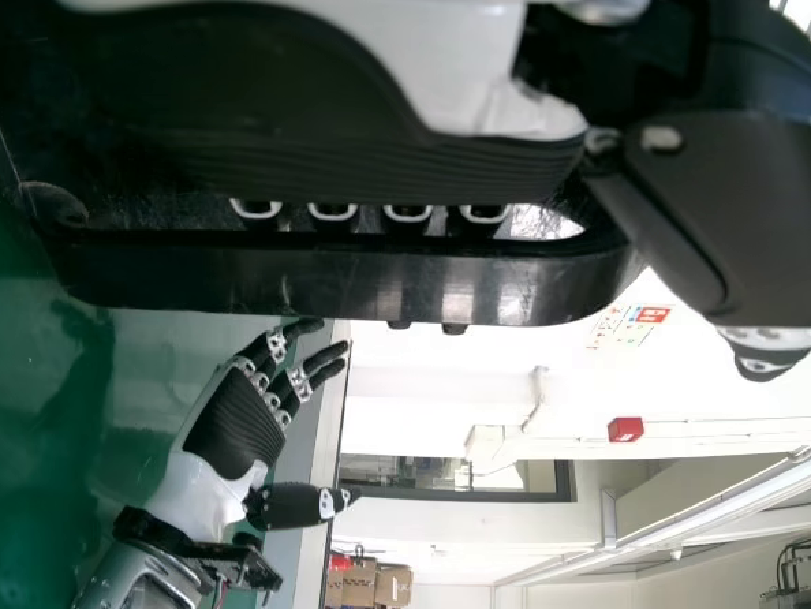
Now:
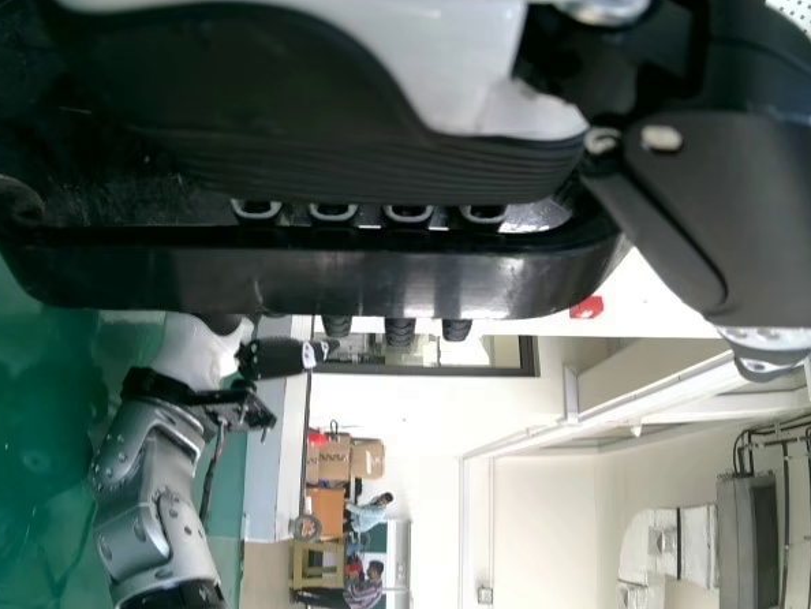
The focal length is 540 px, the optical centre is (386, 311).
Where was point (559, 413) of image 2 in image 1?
[596, 538]
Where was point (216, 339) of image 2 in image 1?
[222, 482]
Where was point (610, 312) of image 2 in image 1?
[650, 435]
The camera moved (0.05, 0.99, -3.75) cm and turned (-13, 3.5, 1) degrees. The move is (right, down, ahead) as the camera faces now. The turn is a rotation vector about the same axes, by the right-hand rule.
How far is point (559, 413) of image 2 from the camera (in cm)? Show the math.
In image 1: (596, 538)
Lens distortion: too large to triangulate
Depth by eye ~ 312.7 cm
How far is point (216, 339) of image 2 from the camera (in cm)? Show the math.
In image 1: (222, 482)
Lens distortion: too large to triangulate
Depth by eye ~ 30.9 cm
